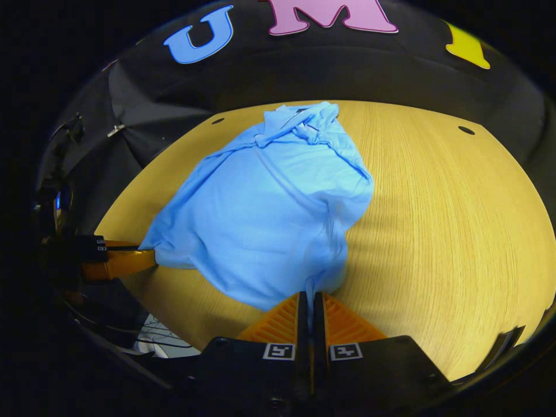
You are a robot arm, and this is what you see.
ok so pixel x=218, y=225 and pixel x=340, y=252, which one is further away from the camera in this shot
Return JSON.
=> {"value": "pixel x=218, y=225"}
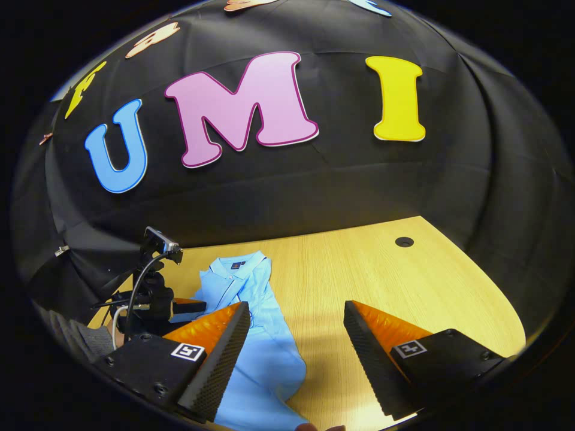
ok so pixel x=325, y=175 and pixel x=263, y=224, which one is further away from the camera in this shot
Return JSON.
=> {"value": "pixel x=263, y=224"}
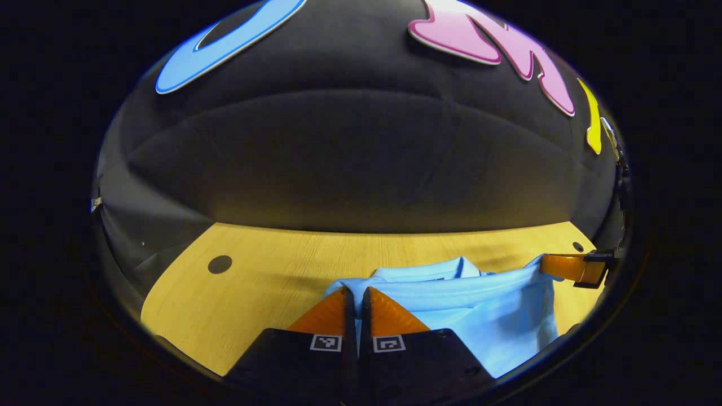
ok so pixel x=233, y=217 and pixel x=400, y=334, which one is further away from the camera in this shot
Return JSON.
=> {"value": "pixel x=233, y=217"}
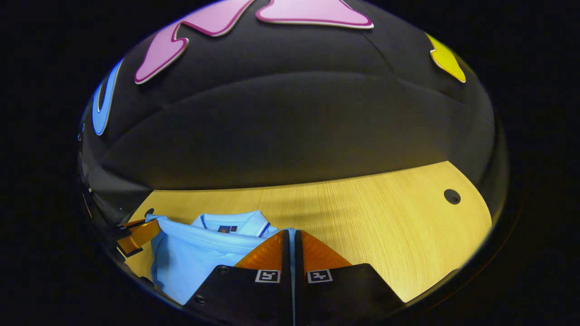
ok so pixel x=313, y=240 and pixel x=245, y=179, which one is further away from the camera in this shot
Return JSON.
=> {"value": "pixel x=245, y=179"}
